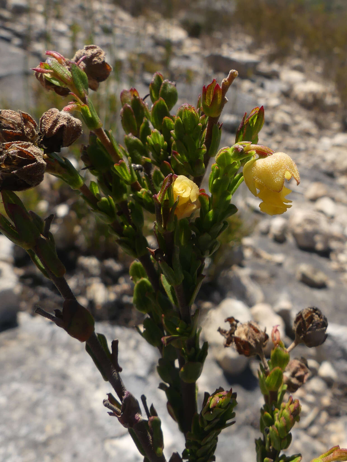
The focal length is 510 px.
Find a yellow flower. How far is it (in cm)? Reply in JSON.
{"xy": [271, 181], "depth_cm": 11.7}
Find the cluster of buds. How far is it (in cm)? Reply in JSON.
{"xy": [65, 70], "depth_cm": 12.5}
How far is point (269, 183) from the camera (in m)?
0.117
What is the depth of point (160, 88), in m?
0.146
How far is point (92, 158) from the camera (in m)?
0.136
